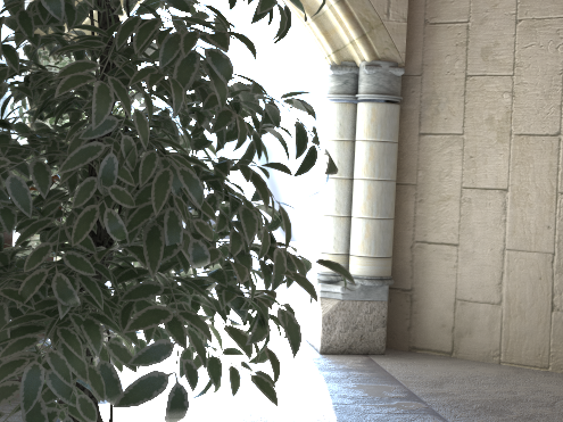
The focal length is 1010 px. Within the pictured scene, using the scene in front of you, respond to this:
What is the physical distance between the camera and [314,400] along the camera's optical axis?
15.3ft

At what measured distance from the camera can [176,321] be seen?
1393mm

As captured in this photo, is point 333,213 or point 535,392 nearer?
point 535,392

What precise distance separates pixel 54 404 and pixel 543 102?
471cm

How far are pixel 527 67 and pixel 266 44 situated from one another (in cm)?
258

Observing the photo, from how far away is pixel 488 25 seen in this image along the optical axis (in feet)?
19.5

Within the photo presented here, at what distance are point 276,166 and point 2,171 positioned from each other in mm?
389

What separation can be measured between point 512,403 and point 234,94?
3508 mm

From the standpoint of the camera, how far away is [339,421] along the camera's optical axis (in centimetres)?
425

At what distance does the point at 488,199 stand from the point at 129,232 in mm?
4773

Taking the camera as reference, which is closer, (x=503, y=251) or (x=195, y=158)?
(x=195, y=158)

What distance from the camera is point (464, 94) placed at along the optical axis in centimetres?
603

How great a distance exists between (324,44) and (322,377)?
2.09m

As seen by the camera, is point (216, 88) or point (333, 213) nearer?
point (216, 88)

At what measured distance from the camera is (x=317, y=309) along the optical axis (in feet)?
20.1

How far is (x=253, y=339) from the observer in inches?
59.7

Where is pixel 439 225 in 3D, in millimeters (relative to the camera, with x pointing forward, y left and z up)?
(6118, -969, -91)

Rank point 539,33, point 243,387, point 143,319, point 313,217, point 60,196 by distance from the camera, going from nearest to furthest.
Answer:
point 143,319 < point 60,196 < point 243,387 < point 539,33 < point 313,217

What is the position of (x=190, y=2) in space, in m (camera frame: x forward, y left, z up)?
(1.78, 0.16, 0.36)

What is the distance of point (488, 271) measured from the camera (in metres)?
5.91

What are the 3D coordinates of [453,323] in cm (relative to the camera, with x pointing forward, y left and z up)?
(605, -104, -69)

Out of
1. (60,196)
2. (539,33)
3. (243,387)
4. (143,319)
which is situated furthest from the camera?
(539,33)

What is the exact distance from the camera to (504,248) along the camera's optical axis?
230 inches
